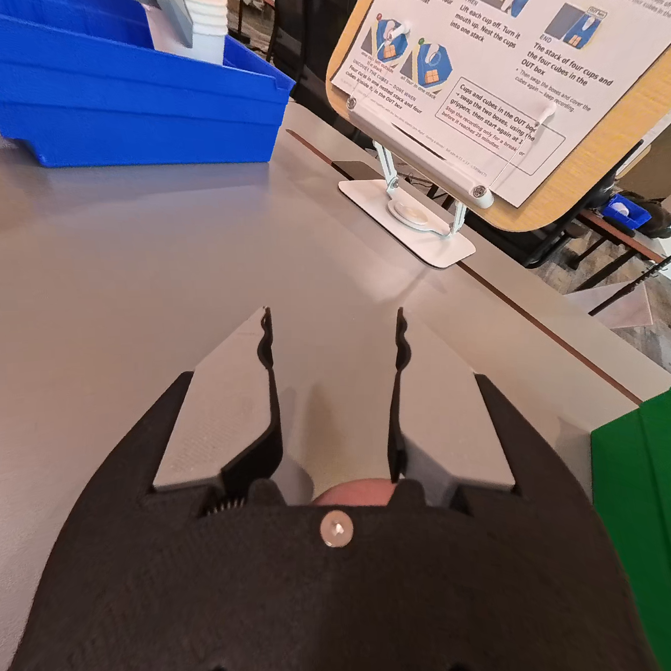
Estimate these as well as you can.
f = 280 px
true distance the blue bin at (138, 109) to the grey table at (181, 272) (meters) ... 0.176
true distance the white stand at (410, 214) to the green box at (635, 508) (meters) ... 0.424
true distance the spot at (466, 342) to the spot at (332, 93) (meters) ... 0.361
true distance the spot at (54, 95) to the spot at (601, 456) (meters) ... 0.557
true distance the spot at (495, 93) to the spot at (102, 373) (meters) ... 0.423
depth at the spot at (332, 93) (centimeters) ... 36.8
